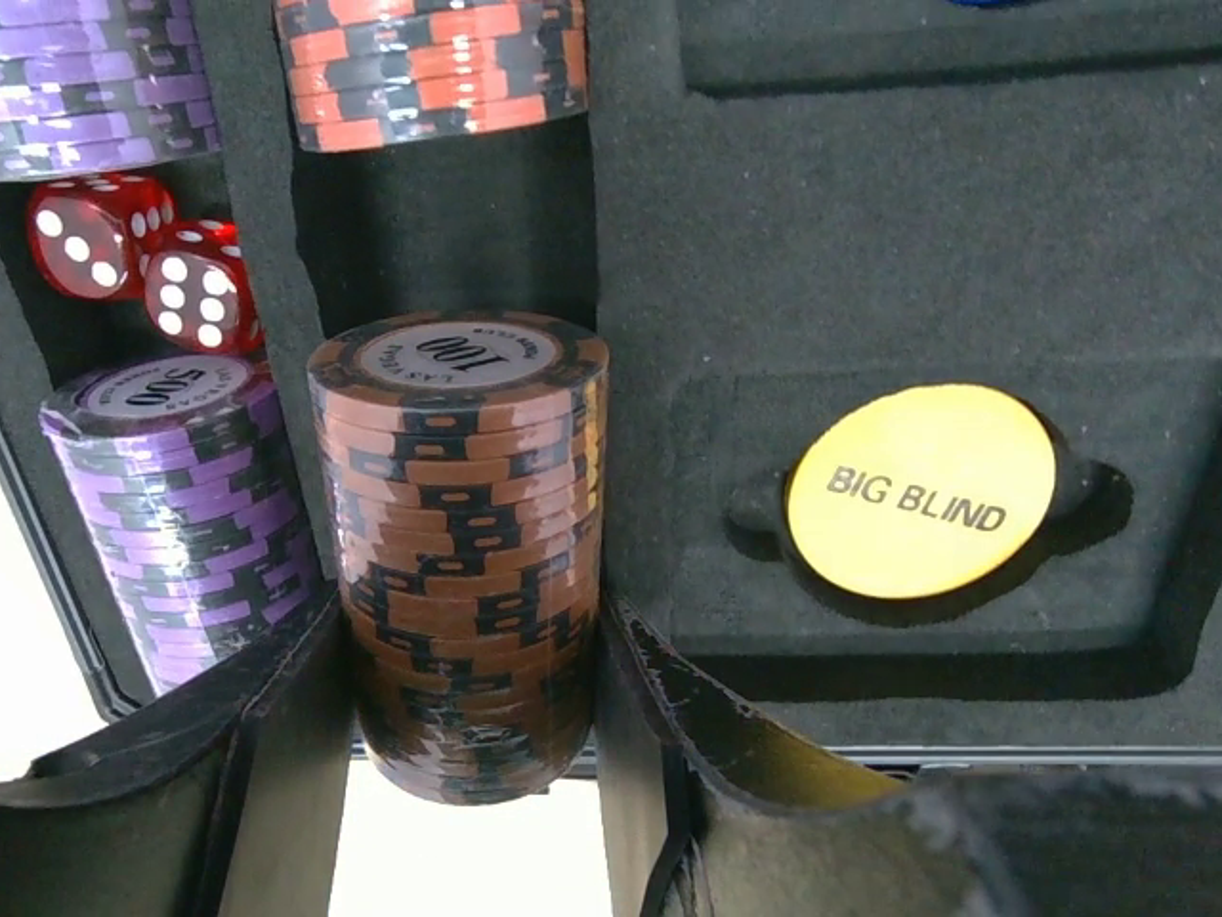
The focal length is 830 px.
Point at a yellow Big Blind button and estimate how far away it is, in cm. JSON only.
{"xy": [923, 482], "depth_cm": 15.1}
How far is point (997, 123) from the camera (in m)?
0.106
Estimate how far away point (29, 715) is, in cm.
25.7
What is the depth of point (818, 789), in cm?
6.5
